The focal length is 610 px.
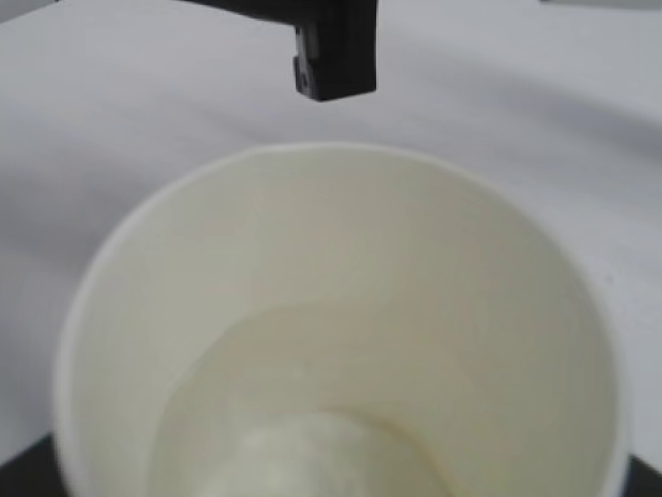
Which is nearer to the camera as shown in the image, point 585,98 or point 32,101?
point 32,101

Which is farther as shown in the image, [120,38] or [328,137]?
[120,38]

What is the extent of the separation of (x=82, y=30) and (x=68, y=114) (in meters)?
0.11

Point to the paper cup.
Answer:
(342, 348)

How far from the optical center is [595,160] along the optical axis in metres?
0.36

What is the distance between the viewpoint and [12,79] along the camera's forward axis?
0.38m

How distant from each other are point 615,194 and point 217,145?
225 mm

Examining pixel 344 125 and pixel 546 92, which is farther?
pixel 546 92

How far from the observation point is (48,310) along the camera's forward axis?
251 mm

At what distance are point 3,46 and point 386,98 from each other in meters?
0.26

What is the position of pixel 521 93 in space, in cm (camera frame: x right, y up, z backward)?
(13.1, 10.7, -41.7)

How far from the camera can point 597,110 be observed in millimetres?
409

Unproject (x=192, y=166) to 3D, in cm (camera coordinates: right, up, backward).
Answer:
(-7.5, 4.5, -32.8)

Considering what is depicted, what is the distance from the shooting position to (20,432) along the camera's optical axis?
0.21 meters

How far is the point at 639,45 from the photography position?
19.33 inches

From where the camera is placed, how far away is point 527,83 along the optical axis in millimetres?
428

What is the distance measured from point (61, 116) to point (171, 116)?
0.204 ft

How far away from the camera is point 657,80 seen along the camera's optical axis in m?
0.45
